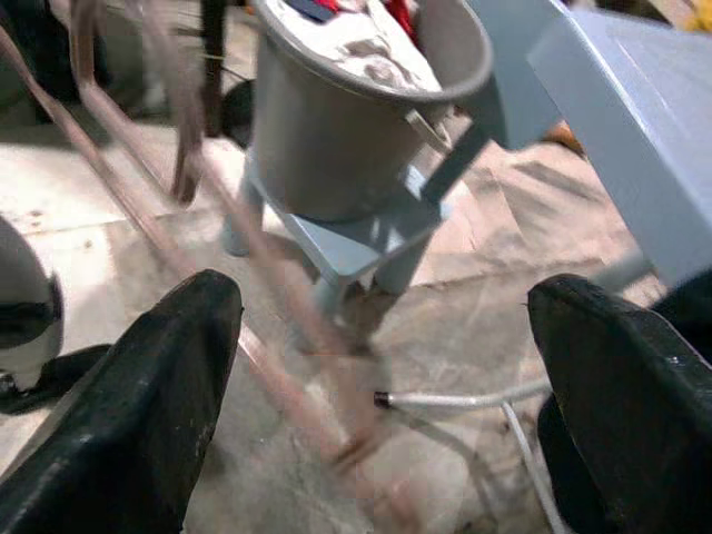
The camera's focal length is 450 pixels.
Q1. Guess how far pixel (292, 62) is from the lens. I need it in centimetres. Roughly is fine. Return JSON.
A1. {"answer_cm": 50}

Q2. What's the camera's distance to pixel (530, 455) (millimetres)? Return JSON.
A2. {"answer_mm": 804}

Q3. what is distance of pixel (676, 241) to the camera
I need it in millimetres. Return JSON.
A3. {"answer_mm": 263}

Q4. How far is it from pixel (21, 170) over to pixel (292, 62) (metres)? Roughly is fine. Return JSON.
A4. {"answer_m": 0.76}

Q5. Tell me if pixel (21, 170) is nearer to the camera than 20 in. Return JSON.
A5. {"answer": false}

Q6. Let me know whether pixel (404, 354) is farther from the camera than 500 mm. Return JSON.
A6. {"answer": true}

